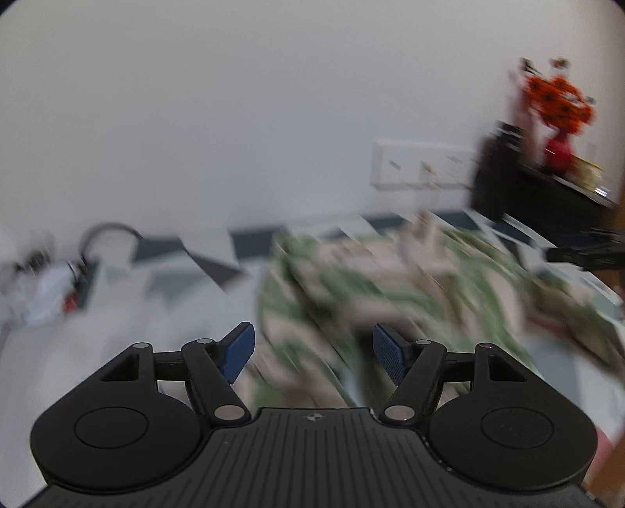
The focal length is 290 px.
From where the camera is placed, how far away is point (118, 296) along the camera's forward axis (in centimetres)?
35.2

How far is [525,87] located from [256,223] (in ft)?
2.606

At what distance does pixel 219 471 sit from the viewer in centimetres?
4.1

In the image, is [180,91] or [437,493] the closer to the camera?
[437,493]

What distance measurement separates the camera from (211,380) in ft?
0.243

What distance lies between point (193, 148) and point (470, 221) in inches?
23.28

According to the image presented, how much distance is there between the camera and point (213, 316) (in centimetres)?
32.9

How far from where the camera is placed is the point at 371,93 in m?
0.472

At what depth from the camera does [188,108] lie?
39.7 centimetres

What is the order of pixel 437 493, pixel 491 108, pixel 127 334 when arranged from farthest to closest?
pixel 491 108 → pixel 127 334 → pixel 437 493

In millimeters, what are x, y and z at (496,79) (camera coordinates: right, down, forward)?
(455, -445, 512)

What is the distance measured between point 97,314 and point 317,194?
16.90 inches

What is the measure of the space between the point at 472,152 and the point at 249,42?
0.551m

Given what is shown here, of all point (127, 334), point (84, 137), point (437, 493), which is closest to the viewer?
point (437, 493)

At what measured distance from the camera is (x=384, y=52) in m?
0.435

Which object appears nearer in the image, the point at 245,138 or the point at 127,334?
the point at 127,334

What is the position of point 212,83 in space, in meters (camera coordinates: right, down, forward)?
(-0.164, -0.284, 0.389)

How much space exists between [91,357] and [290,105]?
0.477 m

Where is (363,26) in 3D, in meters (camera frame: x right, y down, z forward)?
(0.090, -0.420, 0.399)

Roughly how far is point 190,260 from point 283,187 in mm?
210

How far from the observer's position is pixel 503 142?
527 mm

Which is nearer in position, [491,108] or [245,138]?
[245,138]

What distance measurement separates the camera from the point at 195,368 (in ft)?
0.262
